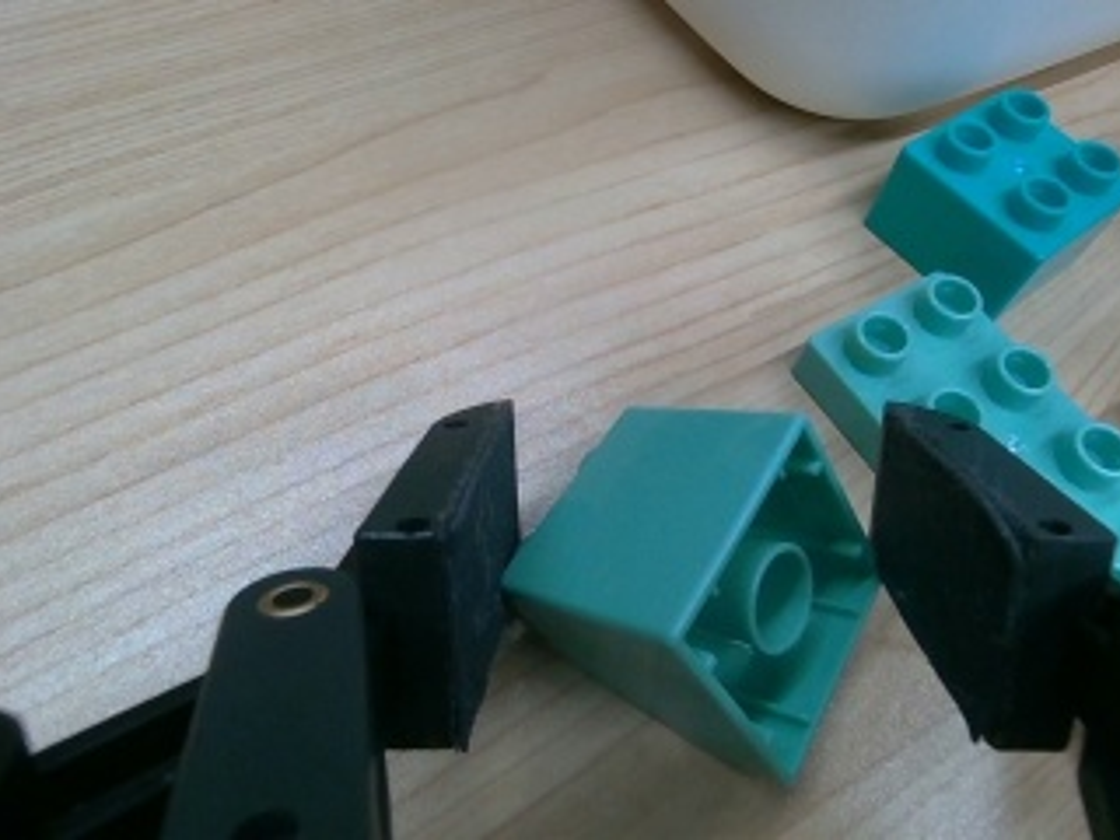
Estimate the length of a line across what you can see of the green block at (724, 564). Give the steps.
Real span ≈ 3.8 cm
Opposite edges: (581, 469), (852, 649)
Span in the image = sqrt((852 - 581)^2 + (649 - 469)^2) = 325 px
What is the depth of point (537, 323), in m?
0.129
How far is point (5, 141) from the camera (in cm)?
13.5
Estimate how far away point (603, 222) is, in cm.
14.2
